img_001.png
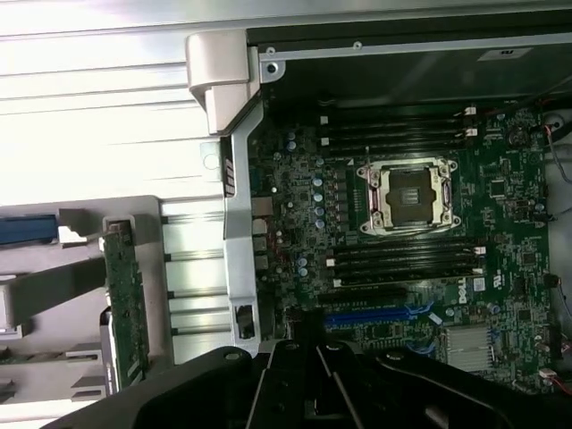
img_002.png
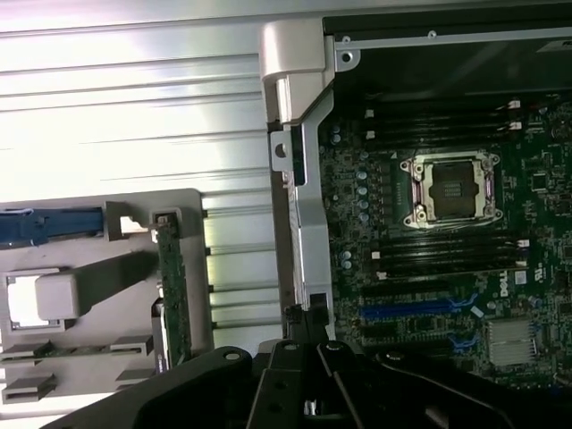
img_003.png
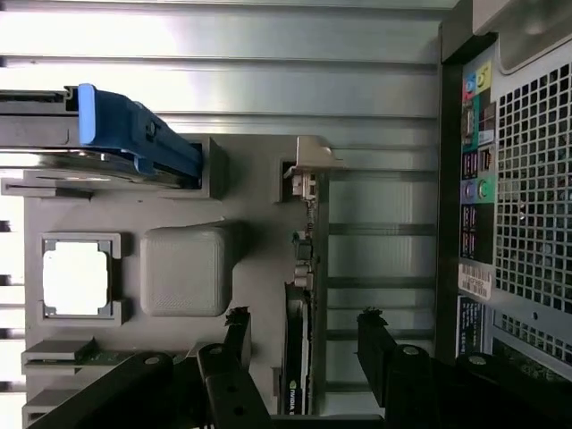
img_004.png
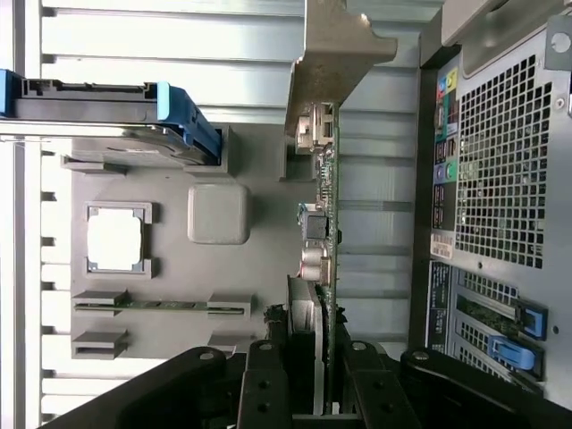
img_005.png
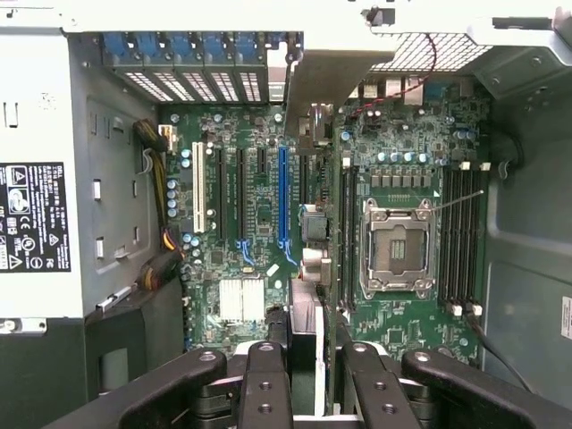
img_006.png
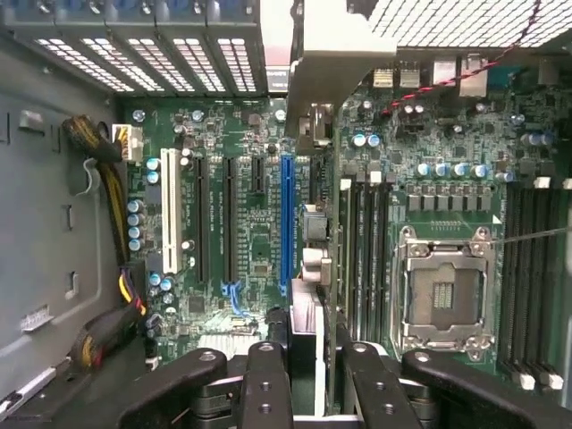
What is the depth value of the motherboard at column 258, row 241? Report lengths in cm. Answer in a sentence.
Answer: Its depth is about 25.6 centimeters.
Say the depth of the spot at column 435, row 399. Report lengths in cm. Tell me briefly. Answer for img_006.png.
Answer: About 9.6 centimeters from the camera.
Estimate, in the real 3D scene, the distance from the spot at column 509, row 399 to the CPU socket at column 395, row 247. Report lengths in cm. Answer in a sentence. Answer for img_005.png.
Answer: It's about 28.2 centimeters.
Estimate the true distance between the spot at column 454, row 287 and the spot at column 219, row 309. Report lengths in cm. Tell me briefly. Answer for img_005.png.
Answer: About 24.2 centimeters.
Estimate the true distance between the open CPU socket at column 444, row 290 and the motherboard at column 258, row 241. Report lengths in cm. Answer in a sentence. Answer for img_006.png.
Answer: It's about 14.2 centimeters.
